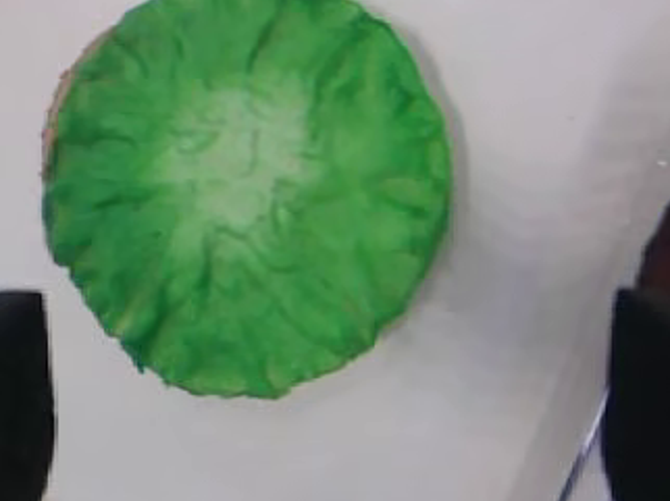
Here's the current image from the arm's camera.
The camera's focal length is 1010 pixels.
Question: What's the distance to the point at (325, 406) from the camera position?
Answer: From the viewpoint of this photo, the point at (325, 406) is 31.6 cm away.

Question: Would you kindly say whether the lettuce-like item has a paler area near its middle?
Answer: Yes, it does.

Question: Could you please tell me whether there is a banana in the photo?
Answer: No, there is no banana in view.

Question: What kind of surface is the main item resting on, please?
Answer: A plain white surface

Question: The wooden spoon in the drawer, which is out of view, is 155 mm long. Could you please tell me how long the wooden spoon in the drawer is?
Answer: The wooden spoon is 155 mm long.

